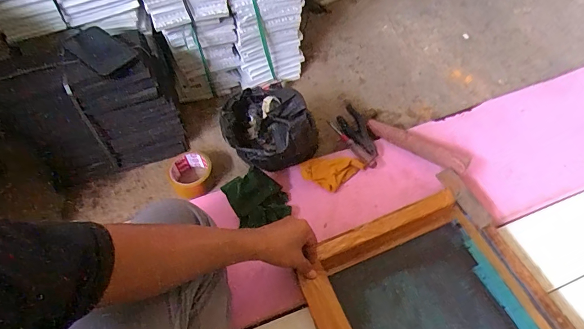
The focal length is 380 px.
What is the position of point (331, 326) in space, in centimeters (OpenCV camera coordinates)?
(6.3, 26.1, 61.2)

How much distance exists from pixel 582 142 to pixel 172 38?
88.3cm

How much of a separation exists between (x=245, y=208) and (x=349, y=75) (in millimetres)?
458

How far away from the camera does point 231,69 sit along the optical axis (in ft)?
2.971

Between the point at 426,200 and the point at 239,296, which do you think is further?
the point at 426,200

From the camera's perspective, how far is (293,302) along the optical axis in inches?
24.81

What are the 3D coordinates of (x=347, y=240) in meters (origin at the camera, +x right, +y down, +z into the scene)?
(0.099, 0.134, 0.672)

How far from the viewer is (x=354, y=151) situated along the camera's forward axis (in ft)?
2.643

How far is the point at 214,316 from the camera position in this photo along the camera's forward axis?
1.741 feet

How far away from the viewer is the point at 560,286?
641 mm

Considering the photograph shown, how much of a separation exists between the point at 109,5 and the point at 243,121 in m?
0.348

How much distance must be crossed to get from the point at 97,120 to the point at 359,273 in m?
0.570

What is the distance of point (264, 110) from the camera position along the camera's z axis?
0.735 meters

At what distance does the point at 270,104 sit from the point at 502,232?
0.495m

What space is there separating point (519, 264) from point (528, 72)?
54.0 centimetres

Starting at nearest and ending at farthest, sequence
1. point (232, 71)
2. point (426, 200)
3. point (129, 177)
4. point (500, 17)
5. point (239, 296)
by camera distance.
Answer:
point (239, 296), point (426, 200), point (129, 177), point (232, 71), point (500, 17)

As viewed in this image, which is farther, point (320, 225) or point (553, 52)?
point (553, 52)

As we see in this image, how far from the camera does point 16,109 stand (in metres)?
0.677

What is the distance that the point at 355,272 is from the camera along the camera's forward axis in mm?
677

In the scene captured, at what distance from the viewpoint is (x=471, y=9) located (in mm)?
1082

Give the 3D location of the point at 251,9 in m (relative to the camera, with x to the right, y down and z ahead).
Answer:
(-0.085, -0.326, 0.796)

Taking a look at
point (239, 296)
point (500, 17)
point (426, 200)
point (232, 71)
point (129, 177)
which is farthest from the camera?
point (500, 17)

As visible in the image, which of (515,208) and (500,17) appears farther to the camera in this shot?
(500,17)
